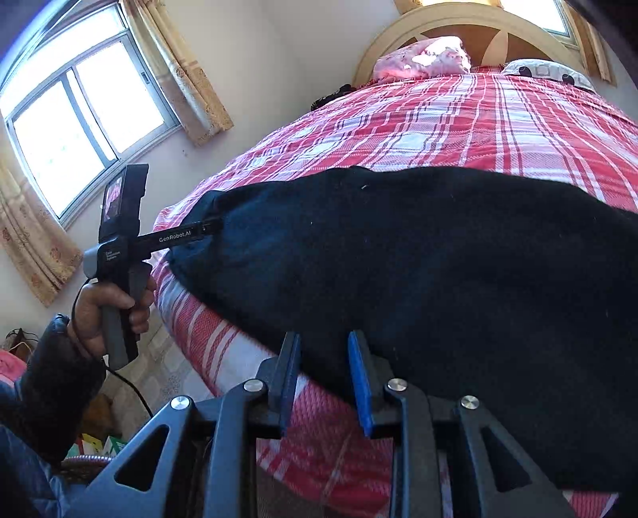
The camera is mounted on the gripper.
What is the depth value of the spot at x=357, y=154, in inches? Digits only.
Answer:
10.5
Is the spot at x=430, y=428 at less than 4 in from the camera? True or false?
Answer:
true
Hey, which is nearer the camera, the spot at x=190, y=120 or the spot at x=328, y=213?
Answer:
spot at x=328, y=213
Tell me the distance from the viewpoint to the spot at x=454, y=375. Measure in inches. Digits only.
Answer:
3.4
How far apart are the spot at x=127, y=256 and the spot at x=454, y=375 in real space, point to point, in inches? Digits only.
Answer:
10.4
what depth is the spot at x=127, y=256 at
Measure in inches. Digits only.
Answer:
7.1
